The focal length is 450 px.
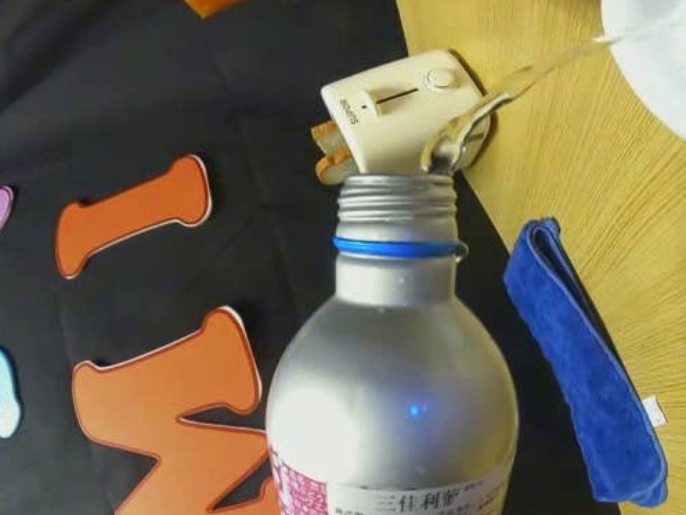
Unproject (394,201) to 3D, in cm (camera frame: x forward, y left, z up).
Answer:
(9.4, -1.1, 1.4)

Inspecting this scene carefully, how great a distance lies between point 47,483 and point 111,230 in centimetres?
49.7

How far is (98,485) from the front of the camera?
53.5cm

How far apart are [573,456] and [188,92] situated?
0.86 meters

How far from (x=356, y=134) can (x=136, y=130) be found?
0.40m

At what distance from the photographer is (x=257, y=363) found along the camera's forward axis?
1.810ft

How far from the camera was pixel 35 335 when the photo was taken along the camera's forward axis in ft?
2.01

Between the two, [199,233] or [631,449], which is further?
[199,233]

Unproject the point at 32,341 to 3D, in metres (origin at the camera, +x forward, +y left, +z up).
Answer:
(0.614, 0.536, -0.123)

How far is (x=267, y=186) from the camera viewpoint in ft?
2.10

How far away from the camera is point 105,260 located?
2.003 feet

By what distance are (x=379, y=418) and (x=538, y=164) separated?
42.4 centimetres

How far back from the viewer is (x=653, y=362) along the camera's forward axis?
0.30 meters

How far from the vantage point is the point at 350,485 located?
79 millimetres

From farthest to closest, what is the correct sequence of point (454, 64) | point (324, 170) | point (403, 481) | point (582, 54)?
point (324, 170) > point (454, 64) > point (582, 54) > point (403, 481)

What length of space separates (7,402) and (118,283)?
14.58 inches

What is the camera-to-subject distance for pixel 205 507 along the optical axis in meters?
0.50

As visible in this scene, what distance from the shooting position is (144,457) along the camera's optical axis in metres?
0.55

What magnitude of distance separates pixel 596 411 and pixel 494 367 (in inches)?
15.86

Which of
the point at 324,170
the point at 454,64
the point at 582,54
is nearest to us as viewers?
the point at 582,54

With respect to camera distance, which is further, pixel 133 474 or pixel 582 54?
pixel 133 474

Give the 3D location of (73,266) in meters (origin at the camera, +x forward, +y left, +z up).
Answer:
(0.601, 0.416, 0.009)

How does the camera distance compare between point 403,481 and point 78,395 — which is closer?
point 403,481
